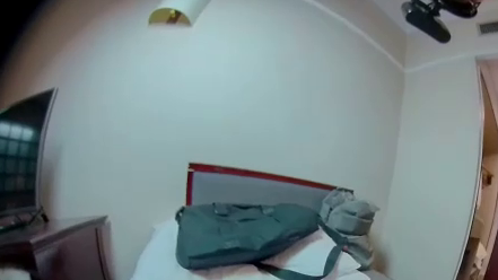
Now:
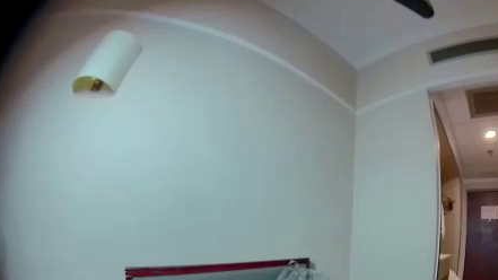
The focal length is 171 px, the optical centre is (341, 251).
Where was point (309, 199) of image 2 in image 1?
[359, 138]
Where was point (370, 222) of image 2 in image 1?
[412, 171]
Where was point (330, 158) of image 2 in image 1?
[379, 107]
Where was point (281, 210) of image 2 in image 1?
[334, 141]
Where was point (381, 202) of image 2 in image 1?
[423, 153]
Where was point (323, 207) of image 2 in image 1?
[370, 148]
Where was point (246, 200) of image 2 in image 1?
[306, 125]
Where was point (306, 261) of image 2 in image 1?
[351, 192]
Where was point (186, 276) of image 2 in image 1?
[246, 178]
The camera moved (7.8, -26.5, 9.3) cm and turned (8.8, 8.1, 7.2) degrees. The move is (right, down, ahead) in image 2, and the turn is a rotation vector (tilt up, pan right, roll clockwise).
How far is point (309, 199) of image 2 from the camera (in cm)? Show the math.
In image 1: (359, 138)
Lens distortion: too large to triangulate
Estimated depth ≈ 103.5 cm
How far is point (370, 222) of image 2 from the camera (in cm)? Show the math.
In image 1: (412, 171)
Lens distortion: too large to triangulate
Estimated depth ≈ 127.1 cm
